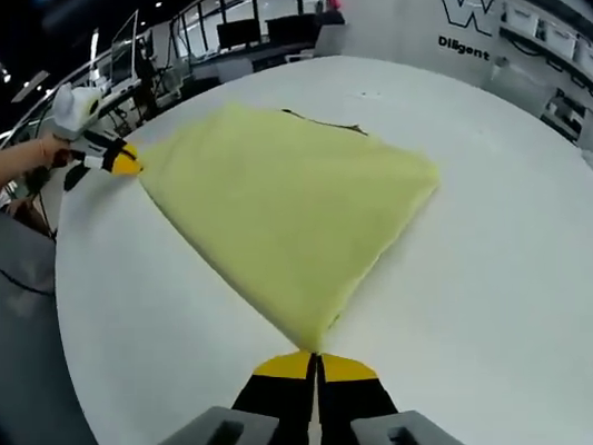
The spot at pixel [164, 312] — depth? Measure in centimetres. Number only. 13.9
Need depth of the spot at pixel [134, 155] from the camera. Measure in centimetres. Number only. 29.1
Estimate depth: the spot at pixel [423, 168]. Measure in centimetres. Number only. 20.6
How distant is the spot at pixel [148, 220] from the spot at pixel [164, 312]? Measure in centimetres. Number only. 11.3
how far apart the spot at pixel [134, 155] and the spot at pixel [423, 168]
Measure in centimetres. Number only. 39.1
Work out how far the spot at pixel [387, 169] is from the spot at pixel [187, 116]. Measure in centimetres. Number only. 44.5
